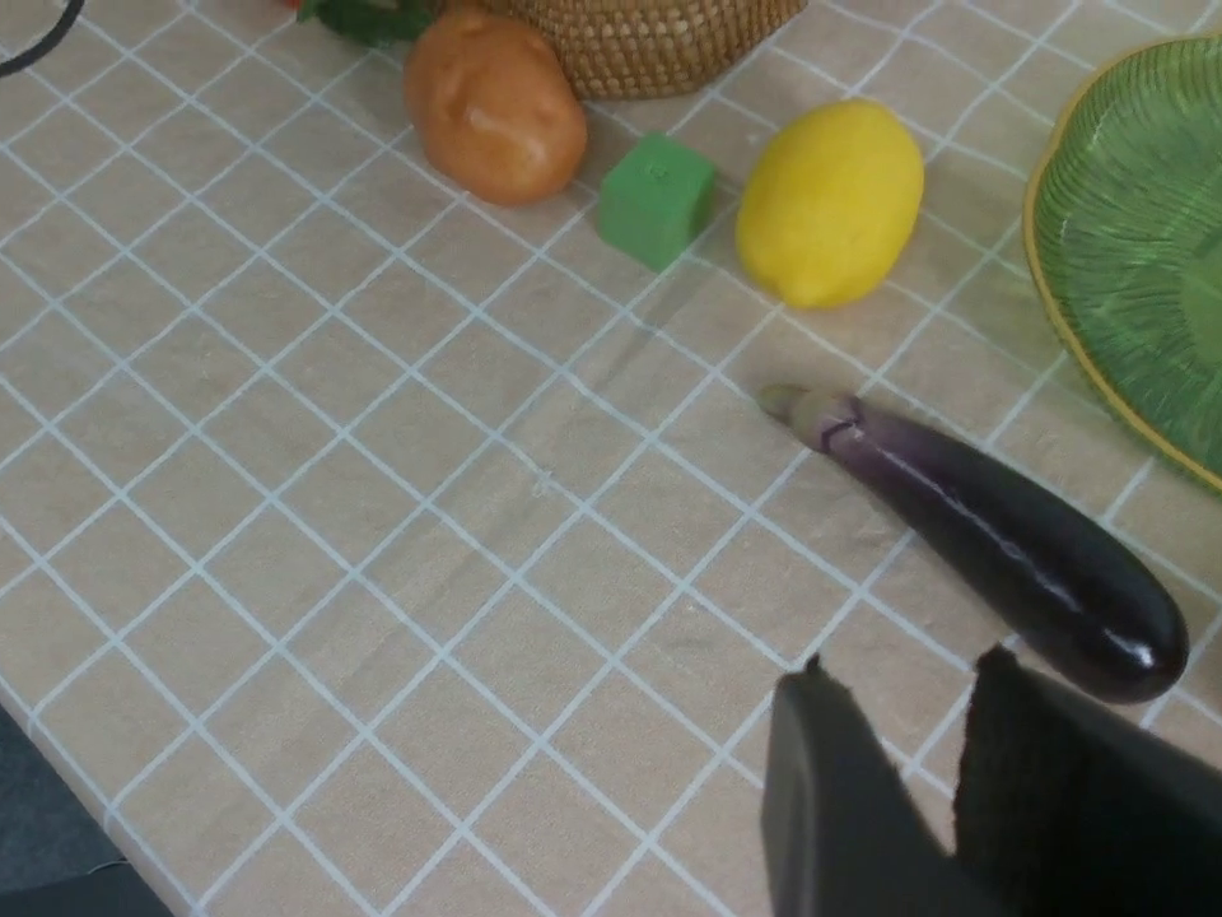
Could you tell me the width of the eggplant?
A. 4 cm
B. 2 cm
A. 4 cm
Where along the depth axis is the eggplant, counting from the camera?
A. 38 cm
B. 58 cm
A. 38 cm
